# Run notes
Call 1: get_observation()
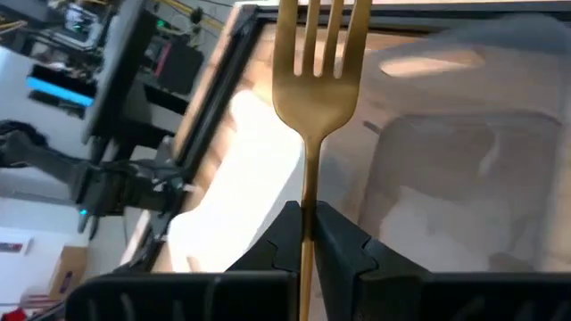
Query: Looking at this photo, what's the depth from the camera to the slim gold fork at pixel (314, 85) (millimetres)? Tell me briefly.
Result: 104 mm from the camera.
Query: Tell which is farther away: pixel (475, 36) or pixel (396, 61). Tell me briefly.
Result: It's pixel (396, 61).
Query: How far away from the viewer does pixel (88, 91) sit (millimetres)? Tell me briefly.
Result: It's about 902 mm away.
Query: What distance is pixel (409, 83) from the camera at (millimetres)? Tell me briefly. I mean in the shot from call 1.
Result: That's 250 mm.
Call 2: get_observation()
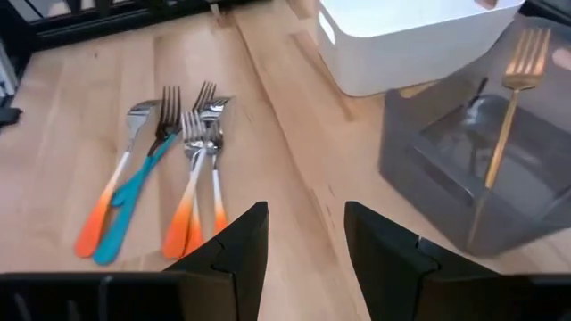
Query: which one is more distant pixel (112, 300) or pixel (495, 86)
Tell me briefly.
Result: The more distant is pixel (495, 86).
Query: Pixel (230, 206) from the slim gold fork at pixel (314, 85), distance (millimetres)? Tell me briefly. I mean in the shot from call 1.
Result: The distance is about 256 mm.
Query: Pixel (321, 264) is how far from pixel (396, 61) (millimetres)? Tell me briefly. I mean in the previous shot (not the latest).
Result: About 232 mm apart.
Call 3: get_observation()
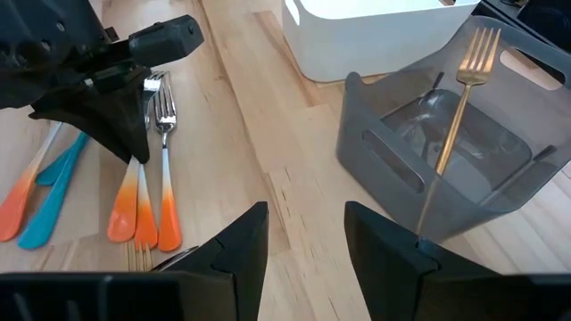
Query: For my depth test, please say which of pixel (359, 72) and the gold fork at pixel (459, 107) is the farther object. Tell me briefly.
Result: Pixel (359, 72), it's more distant.
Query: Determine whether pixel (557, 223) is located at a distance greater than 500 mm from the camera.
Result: no
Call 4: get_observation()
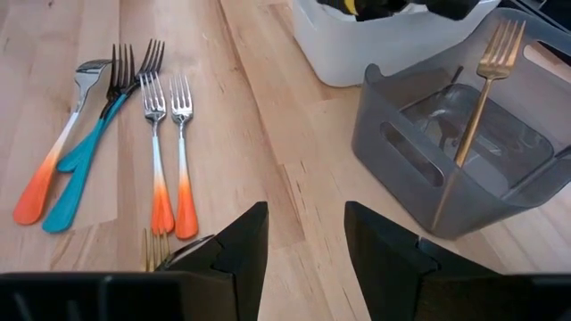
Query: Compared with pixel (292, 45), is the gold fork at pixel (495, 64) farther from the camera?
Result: no
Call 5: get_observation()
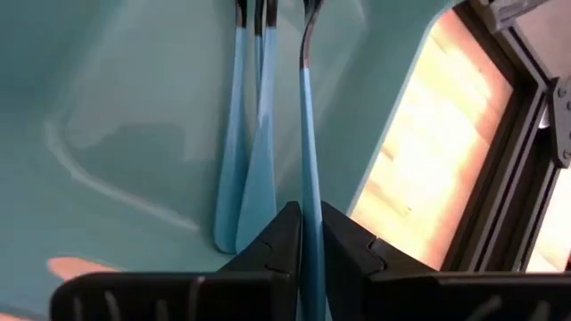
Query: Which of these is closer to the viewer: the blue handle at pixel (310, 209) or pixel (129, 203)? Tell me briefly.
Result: Looks like the blue handle at pixel (310, 209).
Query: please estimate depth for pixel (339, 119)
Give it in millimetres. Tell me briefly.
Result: Its depth is about 177 mm.
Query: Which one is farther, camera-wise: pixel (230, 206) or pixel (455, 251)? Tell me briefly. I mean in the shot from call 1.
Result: Pixel (230, 206) lies farther out.
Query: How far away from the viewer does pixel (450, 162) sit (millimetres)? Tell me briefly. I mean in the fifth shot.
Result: The depth is 231 mm.
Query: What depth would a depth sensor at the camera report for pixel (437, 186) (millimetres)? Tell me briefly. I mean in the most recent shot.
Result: 226 mm, roughly.
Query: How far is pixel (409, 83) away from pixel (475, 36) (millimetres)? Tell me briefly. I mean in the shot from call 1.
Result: Somewhere around 56 mm.
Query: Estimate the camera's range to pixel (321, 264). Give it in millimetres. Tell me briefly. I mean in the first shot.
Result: It's roughly 93 mm from the lens.
